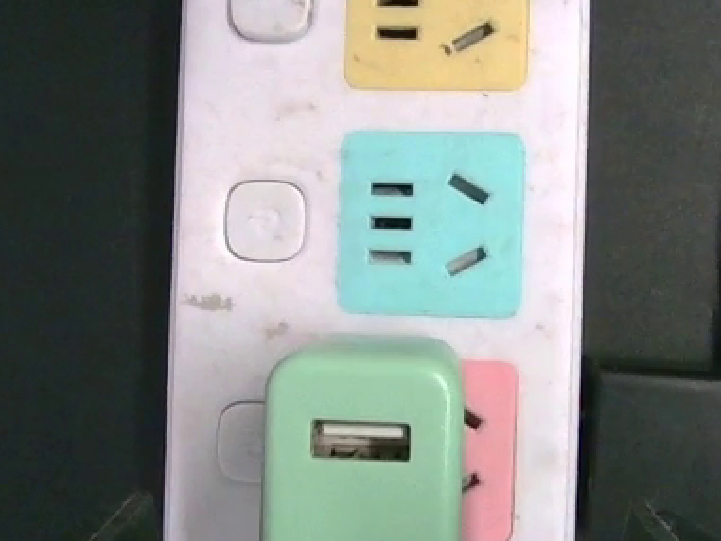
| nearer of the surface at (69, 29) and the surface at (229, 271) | the surface at (229, 271) |
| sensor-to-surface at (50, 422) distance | 17.6 cm |
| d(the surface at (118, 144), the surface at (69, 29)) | 3.0 cm |
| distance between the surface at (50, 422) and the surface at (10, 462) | 1.4 cm |
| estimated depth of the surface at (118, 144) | 17.7 cm |
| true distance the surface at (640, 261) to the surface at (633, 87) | 3.9 cm |
